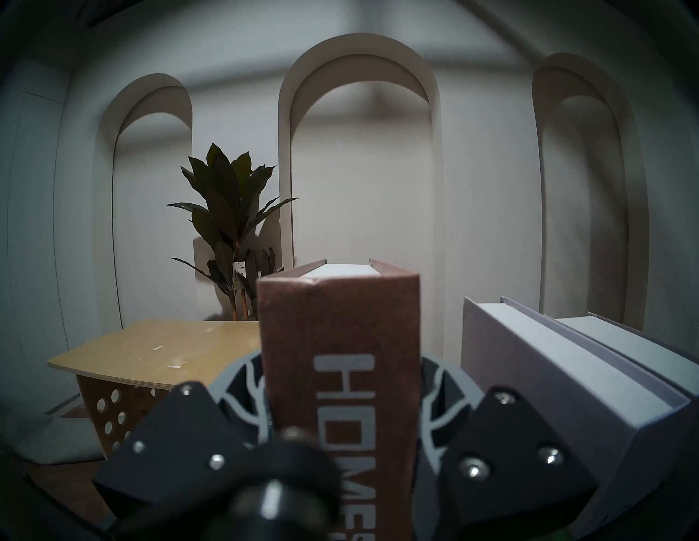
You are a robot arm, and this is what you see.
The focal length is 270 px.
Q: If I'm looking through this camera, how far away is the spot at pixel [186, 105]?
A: Roughly 1.48 m
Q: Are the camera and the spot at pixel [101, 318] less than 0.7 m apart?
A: No
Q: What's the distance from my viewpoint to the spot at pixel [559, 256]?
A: Roughly 1.38 m
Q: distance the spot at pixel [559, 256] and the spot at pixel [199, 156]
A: Roughly 2.06 m
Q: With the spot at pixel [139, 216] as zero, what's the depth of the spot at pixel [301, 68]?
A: Roughly -0.26 m
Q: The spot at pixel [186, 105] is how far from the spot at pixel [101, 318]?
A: Roughly 1.47 m
